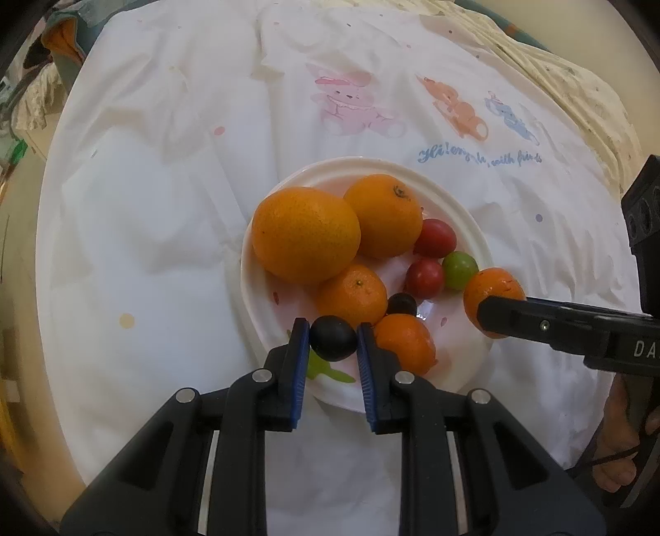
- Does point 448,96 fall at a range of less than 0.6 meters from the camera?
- yes
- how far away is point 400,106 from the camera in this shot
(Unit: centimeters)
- Its depth is about 26.4 centimeters.
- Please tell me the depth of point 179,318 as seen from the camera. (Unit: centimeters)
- Point 179,318 sits about 13.3 centimeters away.
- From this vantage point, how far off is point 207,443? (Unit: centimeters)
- Roughly 5.9 centimeters.
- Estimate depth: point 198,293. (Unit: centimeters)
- Approximately 14.4 centimeters.
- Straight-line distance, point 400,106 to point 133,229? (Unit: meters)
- My estimate is 0.310 meters.
